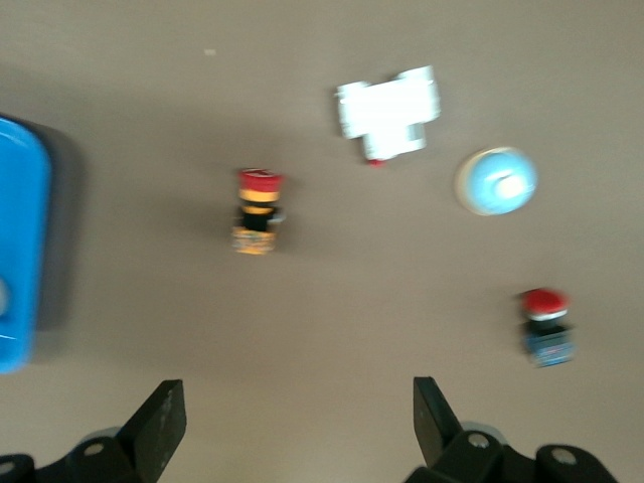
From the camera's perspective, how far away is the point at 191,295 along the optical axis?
1.359 feet

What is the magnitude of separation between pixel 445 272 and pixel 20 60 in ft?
1.47

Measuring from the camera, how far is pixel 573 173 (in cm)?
38.1

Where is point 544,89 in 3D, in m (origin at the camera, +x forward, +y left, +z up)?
(0.358, -0.205, 0.143)

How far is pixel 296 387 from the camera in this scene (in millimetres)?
451

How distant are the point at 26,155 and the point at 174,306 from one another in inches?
7.88

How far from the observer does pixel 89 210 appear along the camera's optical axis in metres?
0.39

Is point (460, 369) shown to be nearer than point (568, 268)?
No

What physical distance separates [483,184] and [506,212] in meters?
0.04

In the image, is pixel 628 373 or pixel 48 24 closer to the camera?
pixel 48 24

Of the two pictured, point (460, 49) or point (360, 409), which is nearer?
point (460, 49)

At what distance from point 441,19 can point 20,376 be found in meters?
0.58

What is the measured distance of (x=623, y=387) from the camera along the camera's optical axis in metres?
0.46

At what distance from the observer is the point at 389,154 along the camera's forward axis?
341mm

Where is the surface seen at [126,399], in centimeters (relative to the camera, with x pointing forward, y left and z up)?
(45.3, 23.2, -18.4)

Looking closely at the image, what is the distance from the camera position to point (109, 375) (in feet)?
1.45

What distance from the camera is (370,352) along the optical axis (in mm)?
438

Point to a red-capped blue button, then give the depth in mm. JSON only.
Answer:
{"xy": [545, 326], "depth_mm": 402}
